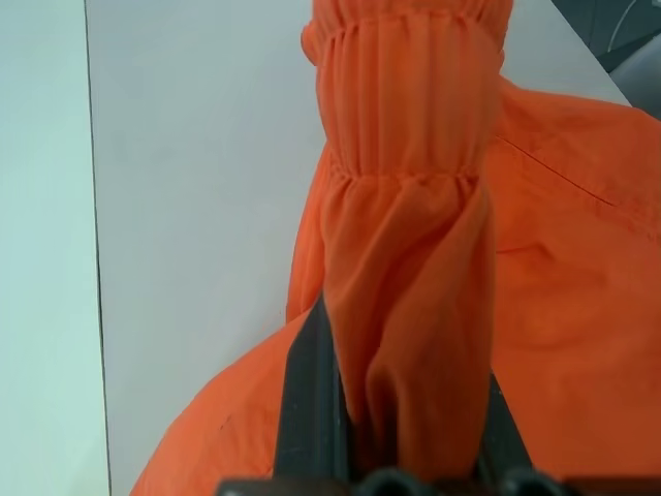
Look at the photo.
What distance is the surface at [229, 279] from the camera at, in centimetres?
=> Somewhere near 24.8 centimetres.
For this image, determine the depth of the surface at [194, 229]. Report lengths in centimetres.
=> About 26.7 centimetres from the camera.
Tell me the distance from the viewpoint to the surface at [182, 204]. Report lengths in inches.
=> Close to 10.9 inches.
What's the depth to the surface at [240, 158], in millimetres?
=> The camera is 277 millimetres from the surface at [240, 158].
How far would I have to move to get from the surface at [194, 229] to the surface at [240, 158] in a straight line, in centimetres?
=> Just about 5.7 centimetres.
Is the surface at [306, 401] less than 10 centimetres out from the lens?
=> yes
